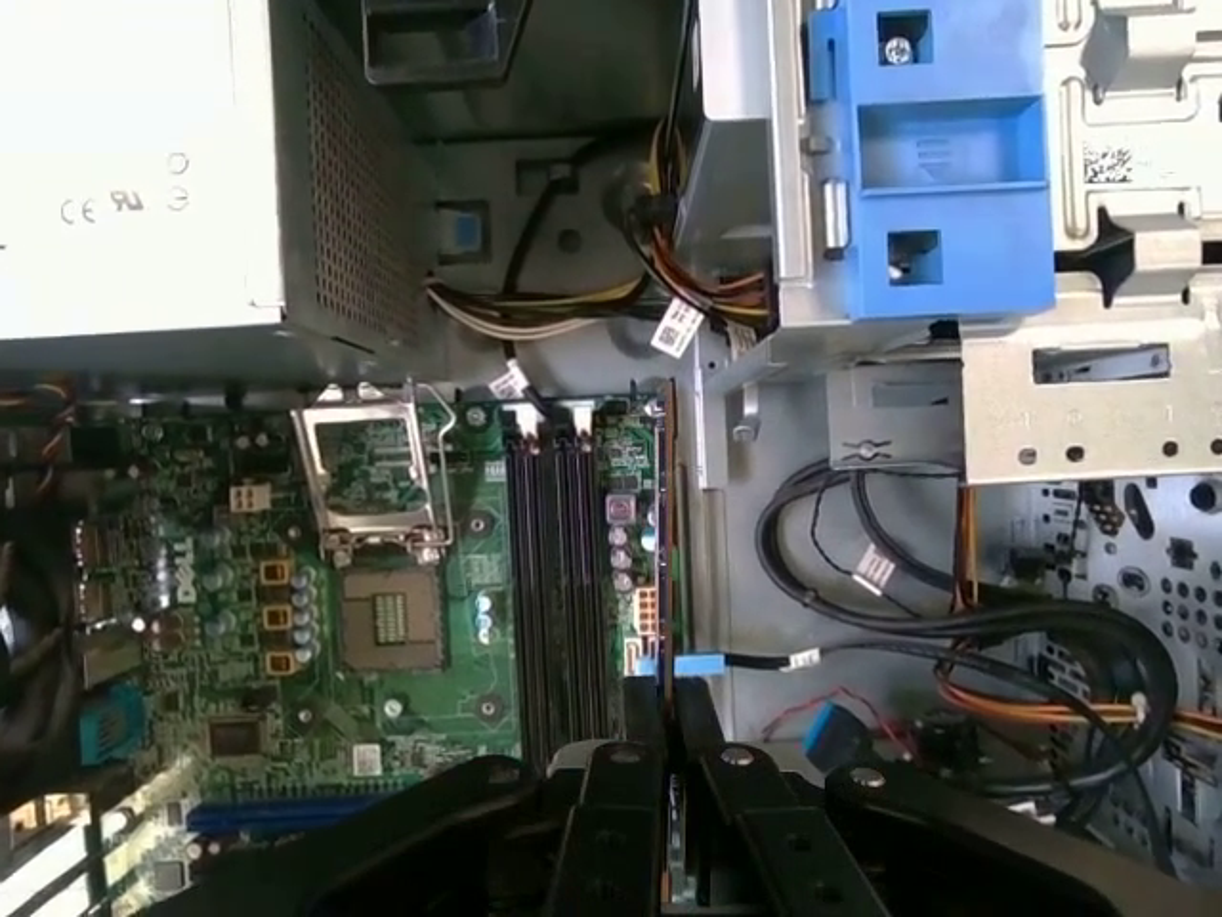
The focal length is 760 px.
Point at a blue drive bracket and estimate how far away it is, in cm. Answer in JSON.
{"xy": [936, 161], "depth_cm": 15.2}
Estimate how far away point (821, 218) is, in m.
0.15
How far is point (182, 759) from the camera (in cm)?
30.9
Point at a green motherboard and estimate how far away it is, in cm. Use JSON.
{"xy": [251, 575], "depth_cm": 30.6}
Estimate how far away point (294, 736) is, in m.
0.31
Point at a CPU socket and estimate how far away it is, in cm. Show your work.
Pixel: (392, 619)
Edge pixels: (342, 619), (442, 619)
Size in pixels = 442 − 342 = 100 px
Actual size ≈ 4.0 cm
Distance = focal length × actual size ÷ size in pixels = 760 × 4.0 ÷ 100 = 30.4 cm
